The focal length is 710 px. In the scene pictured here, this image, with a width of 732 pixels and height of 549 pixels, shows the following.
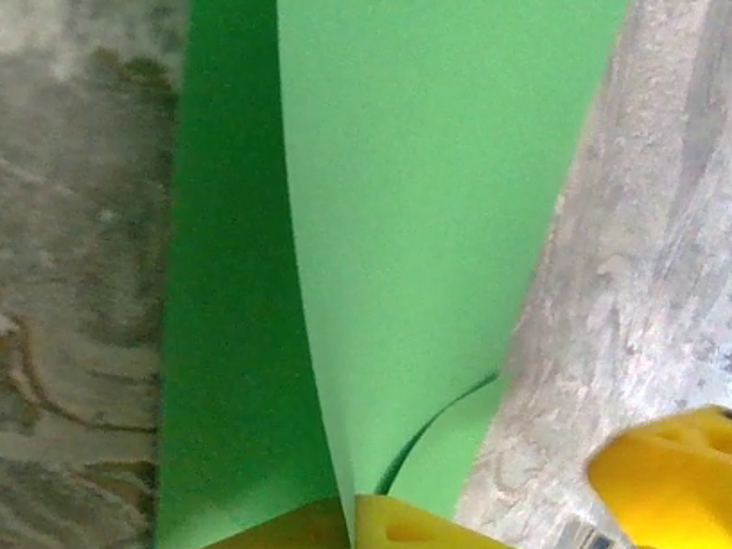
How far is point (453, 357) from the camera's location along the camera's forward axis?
0.137m

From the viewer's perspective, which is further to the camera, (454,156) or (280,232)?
(454,156)

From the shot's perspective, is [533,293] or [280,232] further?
[533,293]

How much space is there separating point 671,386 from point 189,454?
1.489ft

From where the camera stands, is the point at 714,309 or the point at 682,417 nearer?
the point at 682,417

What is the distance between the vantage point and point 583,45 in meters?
0.132

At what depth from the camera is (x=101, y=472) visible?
0.250ft

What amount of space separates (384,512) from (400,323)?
36 millimetres

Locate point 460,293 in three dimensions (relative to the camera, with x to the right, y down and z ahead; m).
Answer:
(0.017, 0.003, 0.128)

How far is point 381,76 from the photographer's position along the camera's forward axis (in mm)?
85

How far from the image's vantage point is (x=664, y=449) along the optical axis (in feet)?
0.530

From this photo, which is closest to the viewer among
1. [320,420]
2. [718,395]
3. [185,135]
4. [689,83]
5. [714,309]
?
[185,135]

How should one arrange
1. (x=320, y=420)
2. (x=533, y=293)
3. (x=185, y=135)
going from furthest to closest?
(x=533, y=293) > (x=320, y=420) > (x=185, y=135)

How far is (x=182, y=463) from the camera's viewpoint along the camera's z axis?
0.085 metres

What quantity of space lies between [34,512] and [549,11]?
0.335 feet

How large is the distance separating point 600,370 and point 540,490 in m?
0.051

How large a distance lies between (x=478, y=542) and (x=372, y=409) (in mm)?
41

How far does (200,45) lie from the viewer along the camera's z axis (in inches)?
2.53

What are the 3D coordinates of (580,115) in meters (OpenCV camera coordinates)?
(0.044, -0.032, 0.145)

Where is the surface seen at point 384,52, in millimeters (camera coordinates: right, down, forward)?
(2, -26, 83)

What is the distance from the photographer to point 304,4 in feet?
0.233

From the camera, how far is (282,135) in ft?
0.249
